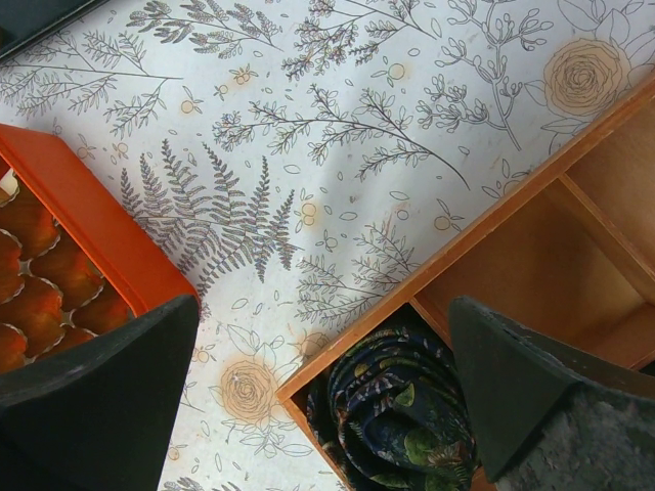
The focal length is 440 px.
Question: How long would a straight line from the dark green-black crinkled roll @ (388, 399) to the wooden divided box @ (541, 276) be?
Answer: They're about 0.107 m apart.

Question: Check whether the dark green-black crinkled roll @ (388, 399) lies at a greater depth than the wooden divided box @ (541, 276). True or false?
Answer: false

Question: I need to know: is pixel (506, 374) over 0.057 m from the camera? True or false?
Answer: true

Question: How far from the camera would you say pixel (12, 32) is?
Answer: It's roughly 0.318 m from the lens.

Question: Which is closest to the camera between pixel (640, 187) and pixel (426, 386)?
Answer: It's pixel (426, 386).

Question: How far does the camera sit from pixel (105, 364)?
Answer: Close to 0.087 m.

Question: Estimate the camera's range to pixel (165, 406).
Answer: I'd estimate 0.119 m.

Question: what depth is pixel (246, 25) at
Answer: 0.275 m.

